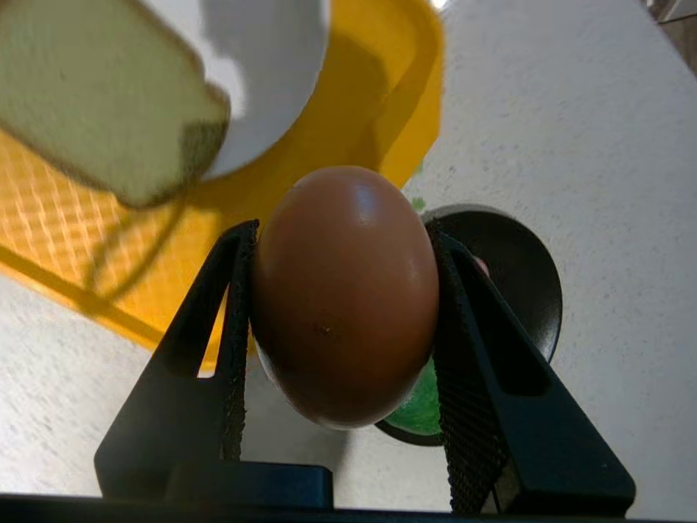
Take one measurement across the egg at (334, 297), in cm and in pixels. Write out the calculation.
Physical span ≈ 3.8 cm
Endpoints: (253, 297), (438, 297)
Apparent span = 438 - 253 = 185 px
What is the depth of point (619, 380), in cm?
48.2
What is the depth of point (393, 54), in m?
0.329
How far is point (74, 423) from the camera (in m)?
0.333
